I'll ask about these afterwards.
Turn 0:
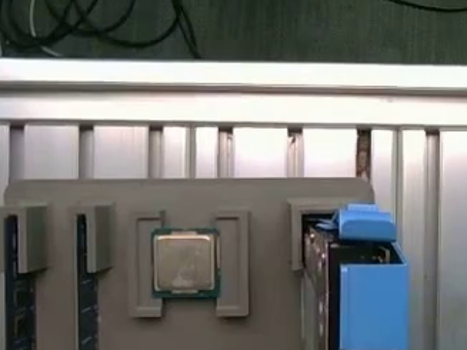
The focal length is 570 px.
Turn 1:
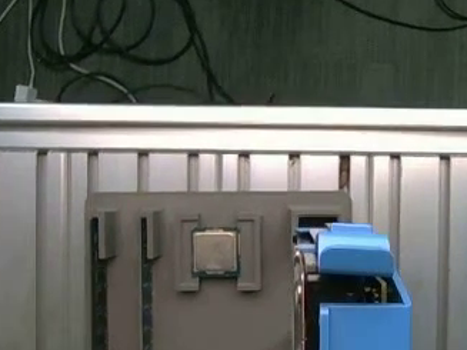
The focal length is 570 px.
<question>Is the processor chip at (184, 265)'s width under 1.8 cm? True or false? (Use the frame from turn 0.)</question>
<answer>false</answer>
